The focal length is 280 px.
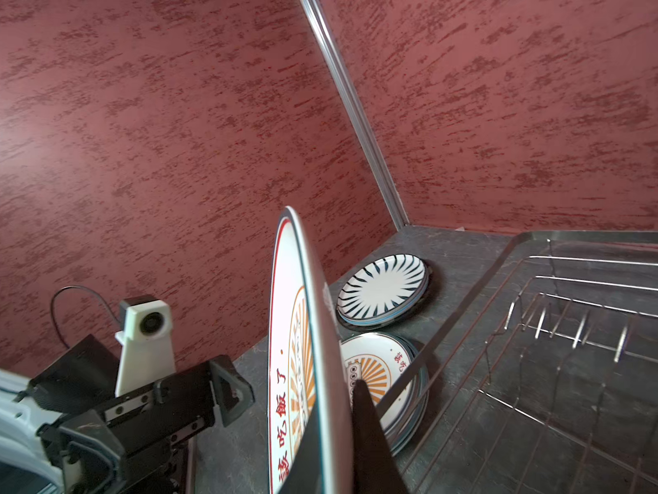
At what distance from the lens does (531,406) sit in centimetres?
30.5

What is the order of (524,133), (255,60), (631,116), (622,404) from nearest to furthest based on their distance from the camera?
(622,404) → (631,116) → (524,133) → (255,60)

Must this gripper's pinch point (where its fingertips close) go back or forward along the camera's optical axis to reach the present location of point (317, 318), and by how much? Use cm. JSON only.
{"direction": "back", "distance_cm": 2.2}

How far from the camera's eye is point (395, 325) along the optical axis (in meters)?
0.53

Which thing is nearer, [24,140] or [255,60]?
[24,140]

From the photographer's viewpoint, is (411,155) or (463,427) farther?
(411,155)

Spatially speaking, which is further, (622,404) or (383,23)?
(383,23)

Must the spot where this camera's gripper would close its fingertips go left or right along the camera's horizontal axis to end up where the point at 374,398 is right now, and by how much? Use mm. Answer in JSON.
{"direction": "right", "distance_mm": 63}

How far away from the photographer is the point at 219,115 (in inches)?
26.84

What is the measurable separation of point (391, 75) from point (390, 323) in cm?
52.8

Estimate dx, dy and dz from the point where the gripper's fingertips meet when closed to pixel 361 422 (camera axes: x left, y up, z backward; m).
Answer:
(-0.006, 0.004, 0.020)

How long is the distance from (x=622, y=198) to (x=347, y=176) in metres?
0.60

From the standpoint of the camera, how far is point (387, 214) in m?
0.91

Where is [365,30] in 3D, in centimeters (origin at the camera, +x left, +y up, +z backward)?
(-8.6, 47.3, -63.1)

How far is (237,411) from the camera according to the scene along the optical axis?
0.28 m

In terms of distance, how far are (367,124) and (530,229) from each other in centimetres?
49.8

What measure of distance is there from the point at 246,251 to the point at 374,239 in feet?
1.32

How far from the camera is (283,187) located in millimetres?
766

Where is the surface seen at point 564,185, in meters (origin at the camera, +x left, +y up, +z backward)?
(-0.404, 0.098, -0.457)

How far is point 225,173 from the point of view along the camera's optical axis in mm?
703

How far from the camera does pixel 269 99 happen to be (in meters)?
0.72

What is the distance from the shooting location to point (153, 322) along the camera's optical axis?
10.99 inches

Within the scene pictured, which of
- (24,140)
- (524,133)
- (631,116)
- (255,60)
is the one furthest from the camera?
(255,60)

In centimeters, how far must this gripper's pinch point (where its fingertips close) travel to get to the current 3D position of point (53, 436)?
27.6

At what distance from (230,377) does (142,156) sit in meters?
0.56

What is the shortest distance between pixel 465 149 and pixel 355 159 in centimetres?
34.2

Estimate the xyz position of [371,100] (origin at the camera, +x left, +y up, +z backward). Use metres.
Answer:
(-0.117, 0.376, -0.748)
